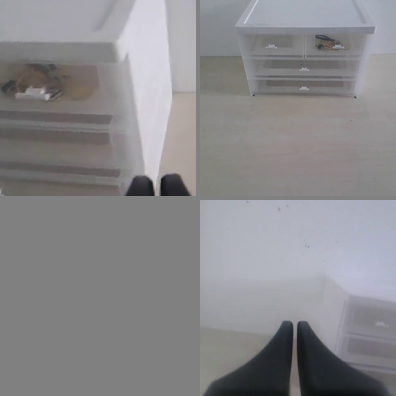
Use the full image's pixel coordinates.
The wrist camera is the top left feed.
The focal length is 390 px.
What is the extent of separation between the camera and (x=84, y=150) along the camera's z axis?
1.371 ft

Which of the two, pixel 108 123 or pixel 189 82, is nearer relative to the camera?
pixel 108 123

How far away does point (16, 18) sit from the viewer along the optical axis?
14.43 inches

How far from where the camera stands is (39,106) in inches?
15.76

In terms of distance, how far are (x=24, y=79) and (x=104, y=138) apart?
9.7cm

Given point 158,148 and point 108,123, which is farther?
point 158,148

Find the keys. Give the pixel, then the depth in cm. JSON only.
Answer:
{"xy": [55, 94], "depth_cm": 38.7}

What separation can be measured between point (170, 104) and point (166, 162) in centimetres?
12.8

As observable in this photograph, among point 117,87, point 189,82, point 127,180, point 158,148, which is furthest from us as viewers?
point 189,82

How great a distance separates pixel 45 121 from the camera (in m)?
0.404

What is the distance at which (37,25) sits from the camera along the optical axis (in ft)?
1.142

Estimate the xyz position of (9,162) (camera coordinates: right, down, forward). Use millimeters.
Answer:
(-96, 71, 455)

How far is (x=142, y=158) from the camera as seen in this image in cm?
40.4

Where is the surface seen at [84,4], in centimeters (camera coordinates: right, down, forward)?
(-1.2, -8.7, 37.3)

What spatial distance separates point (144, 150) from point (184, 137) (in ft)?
0.543

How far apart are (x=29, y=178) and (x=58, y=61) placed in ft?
0.557

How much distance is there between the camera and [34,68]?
1.251 ft

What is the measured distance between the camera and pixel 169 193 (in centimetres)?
10.1
